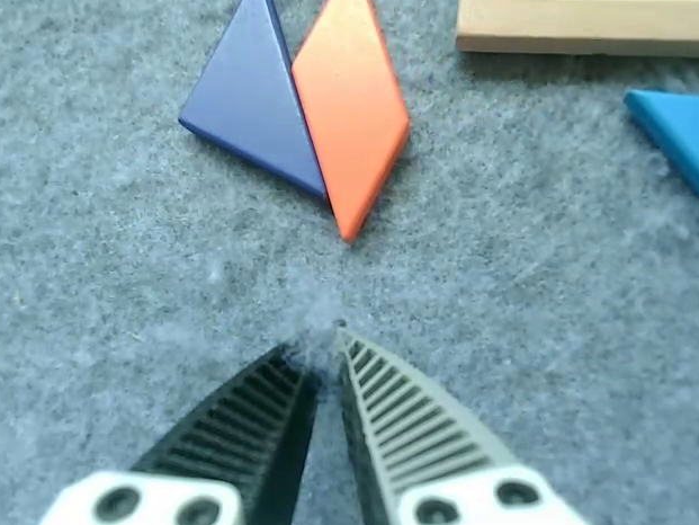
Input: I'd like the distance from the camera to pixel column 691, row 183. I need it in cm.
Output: Maybe 12 cm.
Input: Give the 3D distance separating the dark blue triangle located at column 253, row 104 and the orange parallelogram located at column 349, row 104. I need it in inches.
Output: Around 1 in.
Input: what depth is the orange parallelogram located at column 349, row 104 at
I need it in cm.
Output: Estimated at 13 cm.
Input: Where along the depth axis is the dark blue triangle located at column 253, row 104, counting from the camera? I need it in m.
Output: 0.14 m or so.
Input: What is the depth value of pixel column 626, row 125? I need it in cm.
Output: That's 13 cm.
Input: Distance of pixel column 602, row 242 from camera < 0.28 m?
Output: Yes.
